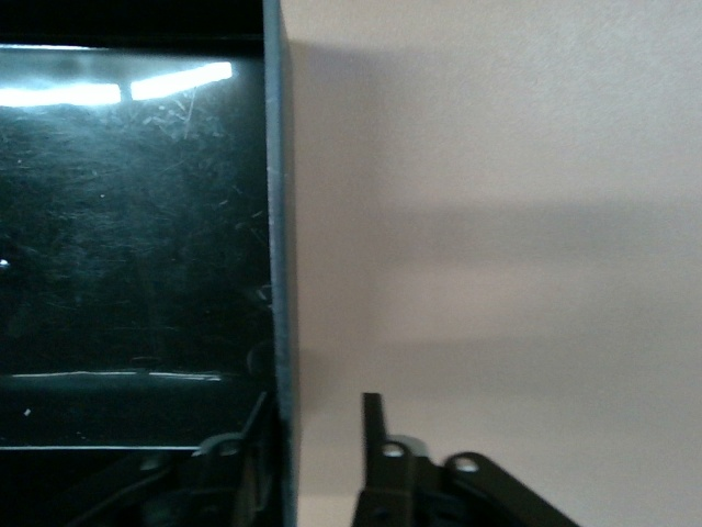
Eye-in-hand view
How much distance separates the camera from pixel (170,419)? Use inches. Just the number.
8.9
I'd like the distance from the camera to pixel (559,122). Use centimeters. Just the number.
19.7
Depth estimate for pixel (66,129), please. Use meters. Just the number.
0.199
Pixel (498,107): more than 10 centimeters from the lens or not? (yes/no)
yes
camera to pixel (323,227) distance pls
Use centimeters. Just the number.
20.7
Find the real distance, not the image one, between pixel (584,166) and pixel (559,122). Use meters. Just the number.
0.024
